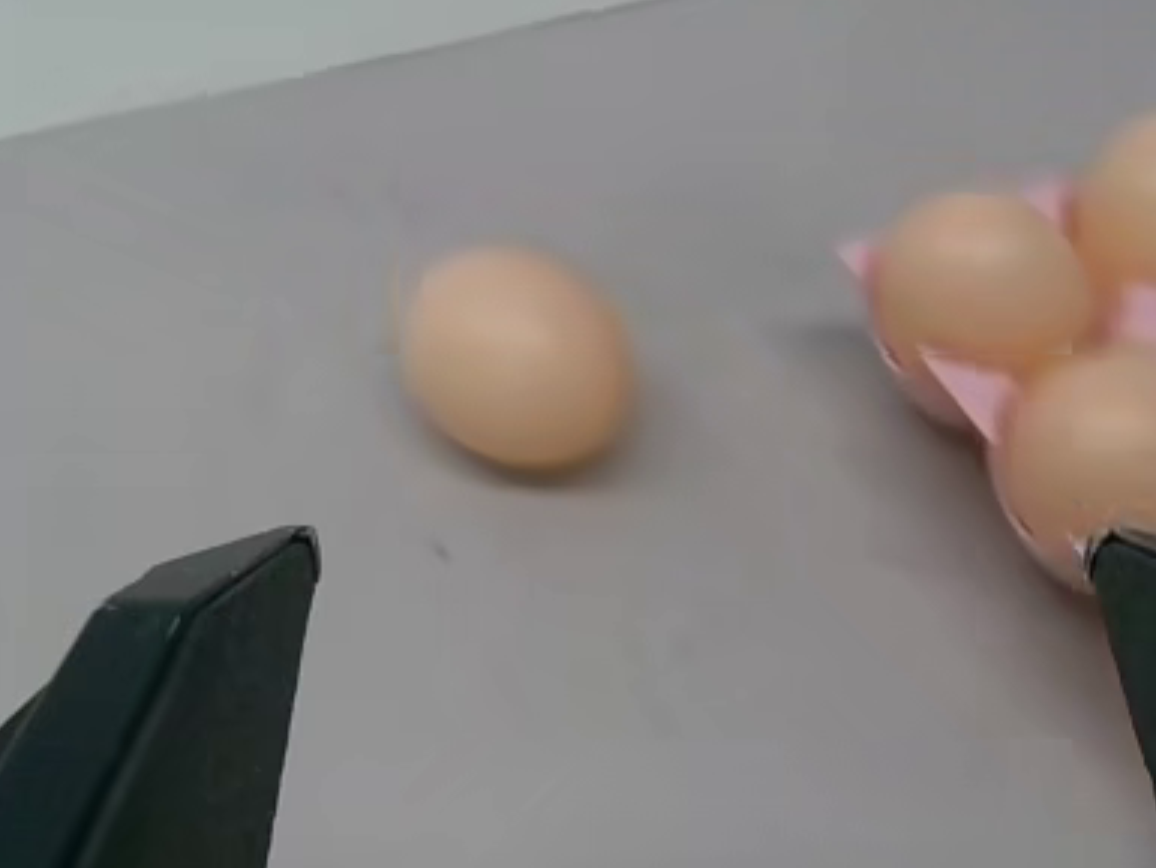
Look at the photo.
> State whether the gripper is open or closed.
Open
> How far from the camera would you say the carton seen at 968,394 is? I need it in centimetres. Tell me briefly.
Estimated at 20.9 cm.
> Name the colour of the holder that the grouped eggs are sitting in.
Pink
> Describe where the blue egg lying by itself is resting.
The egg lying by itself is light brown, not blue; it rests on a grey surface.
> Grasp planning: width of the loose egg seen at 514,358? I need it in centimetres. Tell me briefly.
The loose egg seen at 514,358: about 4.2 cm.
